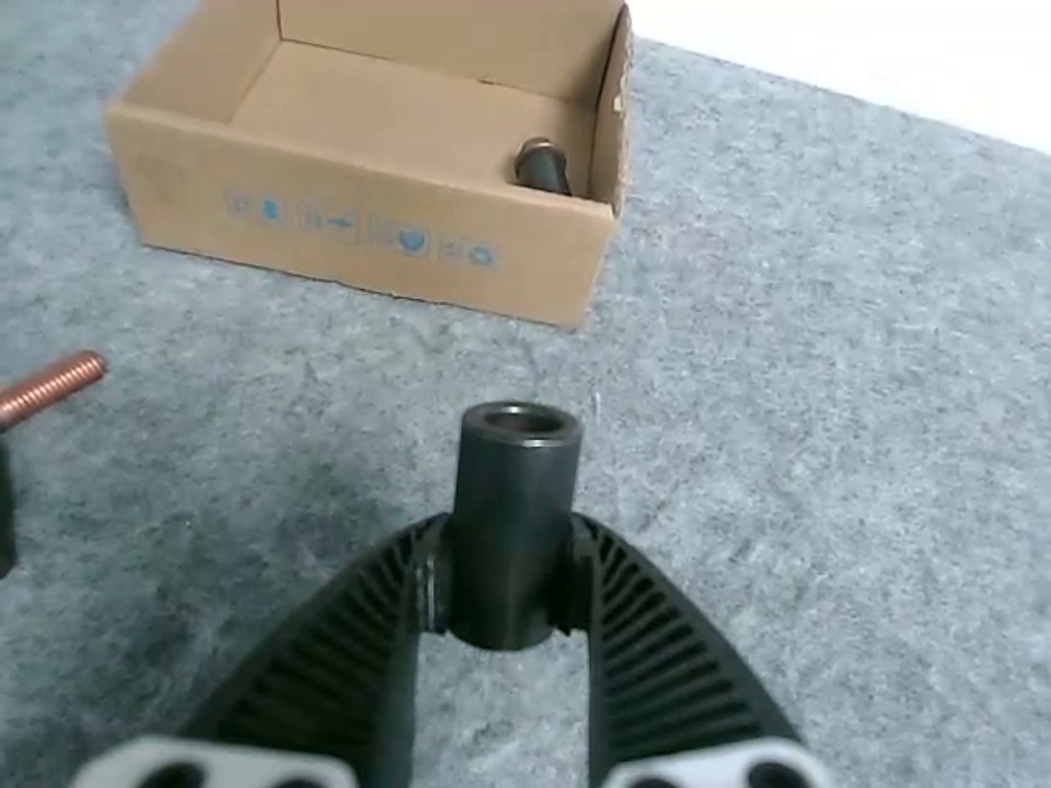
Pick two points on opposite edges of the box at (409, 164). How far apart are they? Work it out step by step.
Real size ≈ 15.5 cm
Edges: (117, 164), (626, 164)
Apparent size = 626 - 117 = 509 px
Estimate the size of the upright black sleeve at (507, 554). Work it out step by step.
Real size ≈ 4.2 cm
Edges: (496, 648), (525, 401)
Apparent size = sqrt((525 - 496)^2 + (648 - 401)^2) = 249 px
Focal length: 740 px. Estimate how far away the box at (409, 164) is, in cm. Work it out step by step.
Depth = focal length * real size / apparent size = 740 * 15.5 / 509 = 22.5 cm
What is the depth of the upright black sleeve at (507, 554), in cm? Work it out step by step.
Depth = focal length * real size / apparent size = 740 * 4.2 / 249 = 12.5 cm
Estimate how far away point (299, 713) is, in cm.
7.9
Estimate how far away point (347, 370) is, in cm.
23.1
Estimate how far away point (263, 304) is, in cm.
24.2
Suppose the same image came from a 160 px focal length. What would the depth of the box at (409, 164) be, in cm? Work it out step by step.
Depth = focal length * real size / apparent size = 160 * 15.5 / 509 = 4.9 cm
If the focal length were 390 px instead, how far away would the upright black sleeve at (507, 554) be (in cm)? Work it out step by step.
Depth = focal length * real size / apparent size = 390 * 4.2 / 249 = 6.6 cm
